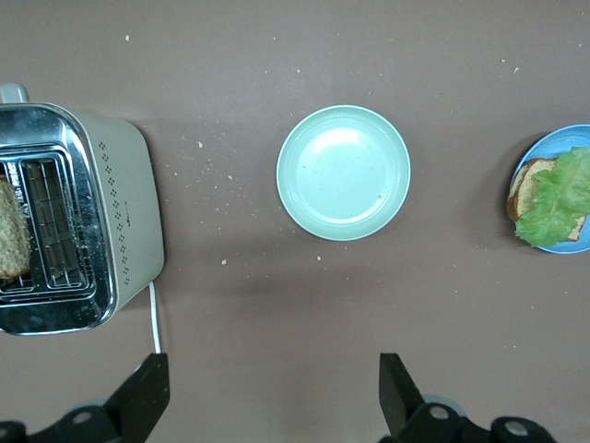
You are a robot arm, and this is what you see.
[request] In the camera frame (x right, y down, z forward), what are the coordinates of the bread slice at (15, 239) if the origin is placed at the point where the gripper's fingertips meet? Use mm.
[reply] (-289, -48, 210)
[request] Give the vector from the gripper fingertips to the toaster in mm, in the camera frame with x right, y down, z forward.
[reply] (-214, -120, 195)
